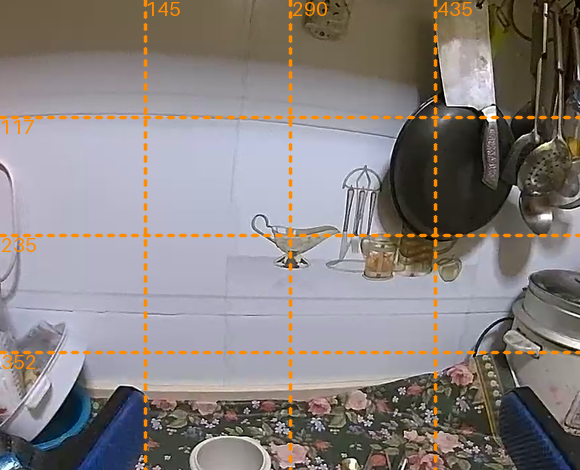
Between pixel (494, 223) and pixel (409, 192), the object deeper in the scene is pixel (494, 223).
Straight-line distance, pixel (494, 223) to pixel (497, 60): 29.7 cm.
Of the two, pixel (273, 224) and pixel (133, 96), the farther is pixel (273, 224).
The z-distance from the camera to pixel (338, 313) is 67.8 cm.
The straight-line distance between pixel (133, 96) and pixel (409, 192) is 41.8 cm.
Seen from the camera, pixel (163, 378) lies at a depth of 64.1 cm.
